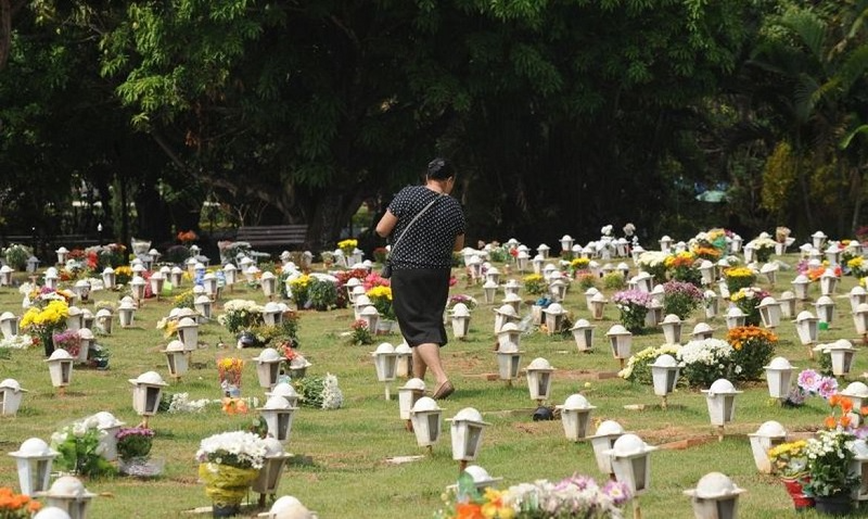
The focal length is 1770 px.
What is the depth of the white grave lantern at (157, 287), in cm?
2390.6
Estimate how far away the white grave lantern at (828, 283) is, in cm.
2178.1
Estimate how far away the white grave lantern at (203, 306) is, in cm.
2076.6
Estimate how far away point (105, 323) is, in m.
19.984
